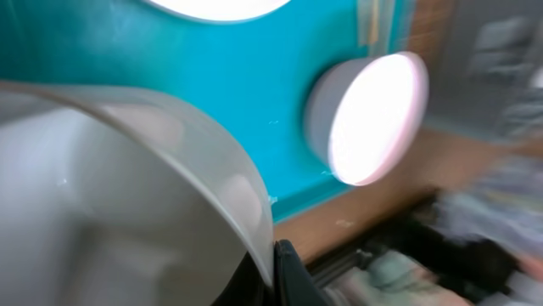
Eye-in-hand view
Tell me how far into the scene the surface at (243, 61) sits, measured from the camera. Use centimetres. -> 20.1 cm
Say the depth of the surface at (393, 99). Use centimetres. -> 28.1 cm
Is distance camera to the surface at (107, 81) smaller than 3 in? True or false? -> false
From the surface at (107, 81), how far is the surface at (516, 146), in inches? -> 39.2 in
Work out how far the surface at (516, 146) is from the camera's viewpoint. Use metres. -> 0.771 m
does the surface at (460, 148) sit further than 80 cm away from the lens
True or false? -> false
